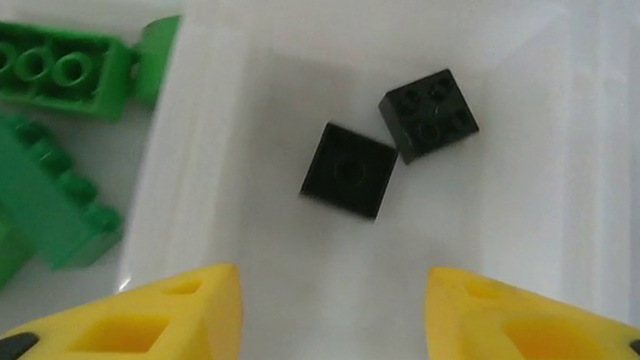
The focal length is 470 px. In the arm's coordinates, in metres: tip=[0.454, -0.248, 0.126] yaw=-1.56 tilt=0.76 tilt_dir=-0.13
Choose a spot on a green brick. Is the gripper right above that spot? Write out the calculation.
Green brick: at (11, 153)
Where the gripper would land: (300, 271)
Gap right in the picture ≈ -0.110 m
Gap up in the picture ≈ 0.041 m
Picture right, in the arm's axes = (cos(yaw), sin(yaw)) = (cos(-1.56), sin(-1.56)) = (0.011, -1.000)
Picture up, in the arm's axes = (-sin(yaw), cos(yaw)) = (1.000, 0.011)
Move = gap right · picture right + gap up · picture up = -0.110 · (0.011, -1.000) + 0.041 · (1.000, 0.011) = (0.040, 0.110) m
Goal = tip + move = (0.454, -0.248) + (0.040, 0.110) = (0.494, -0.138) m
Length of the move = √(0.040² + 0.110²) = 0.117 m
Lined up (within 0.02 m)? 0.117 ≥ 0.02, so no
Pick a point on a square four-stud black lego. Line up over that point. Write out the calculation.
Square four-stud black lego: at (428, 117)
Where the gripper would land: (300, 271)
Gap right in the picture ≈ 0.053 m
Gap up in the picture ≈ 0.065 m
Picture right, in the arm's axes = (cos(yaw), sin(yaw)) = (cos(-1.56), sin(-1.56)) = (0.011, -1.000)
Picture up, in the arm's axes = (-sin(yaw), cos(yaw)) = (1.000, 0.011)
Move = gap right · picture right + gap up · picture up = 0.053 · (0.011, -1.000) + 0.065 · (1.000, 0.011) = (0.066, -0.052) m
Goal = tip + move = (0.454, -0.248) + (0.066, -0.052) = (0.520, -0.300) m
Length of the move = √(0.066² + (-0.052)²) = 0.084 m
Lined up before moving (within 0.02 m)? 0.084 ≥ 0.02, so no
